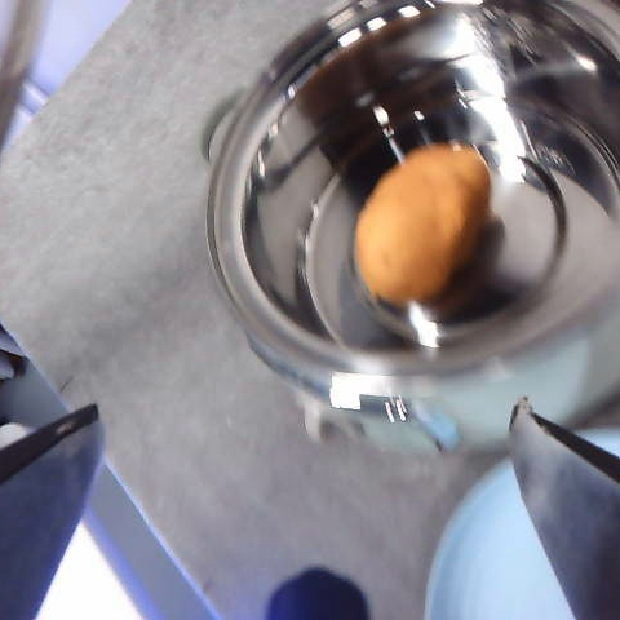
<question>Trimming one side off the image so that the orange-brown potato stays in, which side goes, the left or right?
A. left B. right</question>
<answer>A.</answer>
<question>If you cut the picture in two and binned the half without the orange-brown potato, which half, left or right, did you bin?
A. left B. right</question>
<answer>A.</answer>
